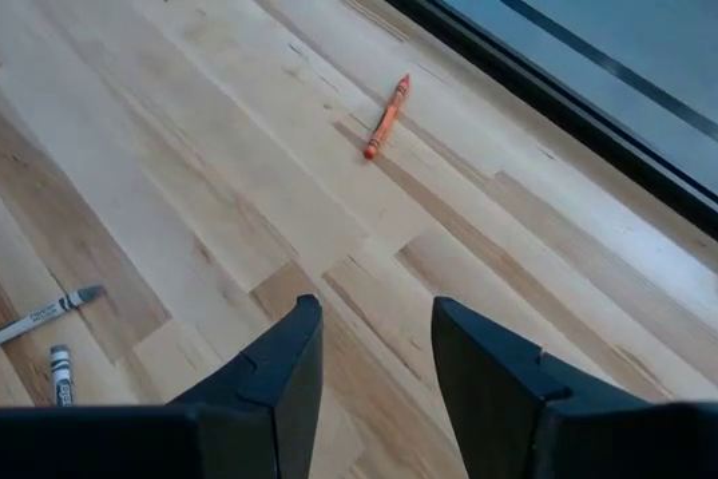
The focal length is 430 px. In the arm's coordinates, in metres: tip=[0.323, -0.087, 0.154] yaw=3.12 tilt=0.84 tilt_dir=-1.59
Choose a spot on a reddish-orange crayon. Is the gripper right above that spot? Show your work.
Reddish-orange crayon: pixel (397, 98)
Spot straight below the gripper: (361, 401)
Gap right in the picture ≈ 0.033 m
Gap up in the picture ≈ 0.232 m
Picture right, in the arm's axes = (cos(yaw), sin(yaw)) = (cos(3.12), sin(3.12)) = (-1.000, 0.022)
Picture up, in the arm's axes = (-sin(yaw), cos(yaw)) = (-0.022, -1.000)
Move = gap right × picture right + gap up × picture up = 0.033 × (-1.000, 0.022) + 0.232 × (-0.022, -1.000) = (-0.038, -0.231) m
New position = tip + move = (0.323, -0.087) + (-0.038, -0.231) = (0.285, -0.318) m
Distance to move = √((-0.038)² + (-0.231)²) = 0.234 m
Lined up (within 0.02 m)? 0.234 ≥ 0.02, so no
